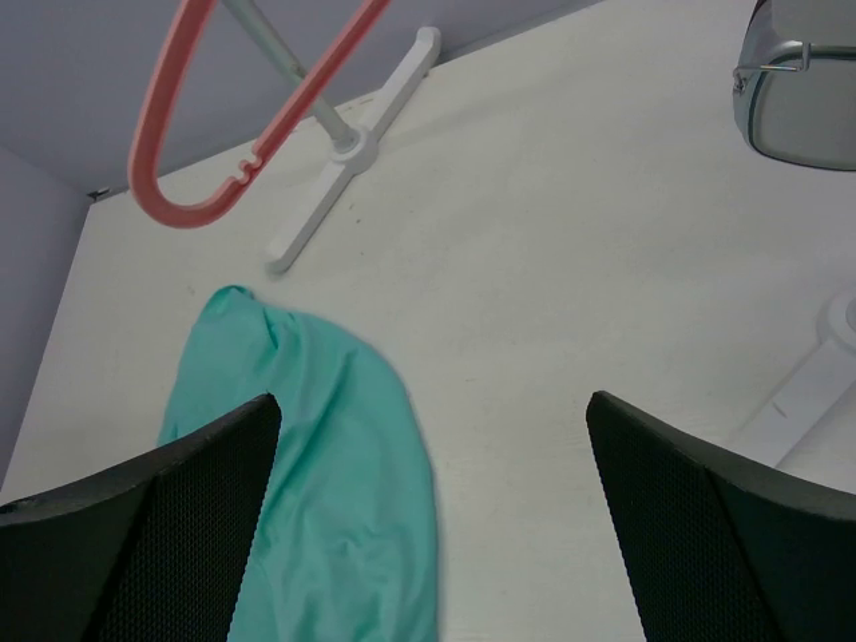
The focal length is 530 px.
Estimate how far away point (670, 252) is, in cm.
45.3
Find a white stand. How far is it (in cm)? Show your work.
Location: (301, 224)
Edge pixels: (271, 270), (439, 35)
Span in pixels = √((439 − 271)² + (270 − 35)²) = 289 px
Real span ≈ 37.0 cm
Distance = focal length × real span ÷ span in pixels = 530 × 37.0 ÷ 289 = 67.9 cm
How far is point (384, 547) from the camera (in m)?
0.435
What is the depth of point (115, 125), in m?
0.812
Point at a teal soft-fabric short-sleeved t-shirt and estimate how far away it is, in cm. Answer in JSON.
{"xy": [343, 558], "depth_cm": 44.0}
